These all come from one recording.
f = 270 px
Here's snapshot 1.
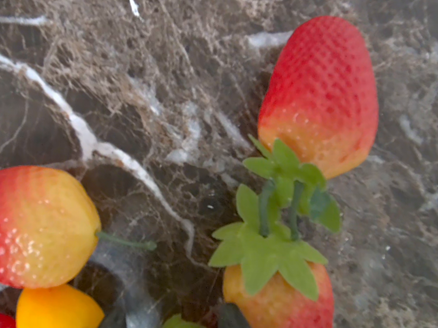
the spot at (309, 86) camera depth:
98 millimeters
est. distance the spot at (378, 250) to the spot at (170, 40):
128 millimeters
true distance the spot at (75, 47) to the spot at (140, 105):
36 millimeters
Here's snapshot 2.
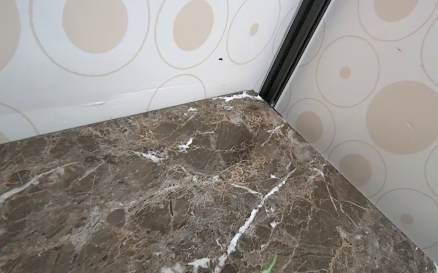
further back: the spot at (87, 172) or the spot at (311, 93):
The spot at (311, 93)
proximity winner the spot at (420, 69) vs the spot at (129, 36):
The spot at (129, 36)
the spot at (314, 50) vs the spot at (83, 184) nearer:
The spot at (83, 184)
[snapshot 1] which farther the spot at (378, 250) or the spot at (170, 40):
The spot at (378, 250)
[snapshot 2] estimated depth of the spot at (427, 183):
386 millimeters
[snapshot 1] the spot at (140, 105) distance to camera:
112 millimeters
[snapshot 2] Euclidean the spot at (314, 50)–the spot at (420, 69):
165 millimeters
